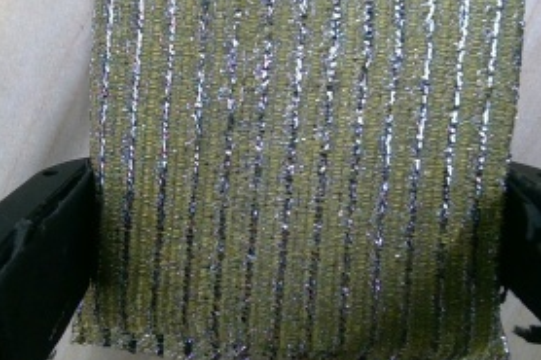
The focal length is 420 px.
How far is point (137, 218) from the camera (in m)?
0.08
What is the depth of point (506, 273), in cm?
7.7
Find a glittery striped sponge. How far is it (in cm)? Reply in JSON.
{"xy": [308, 43], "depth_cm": 7.5}
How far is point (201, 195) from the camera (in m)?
0.08
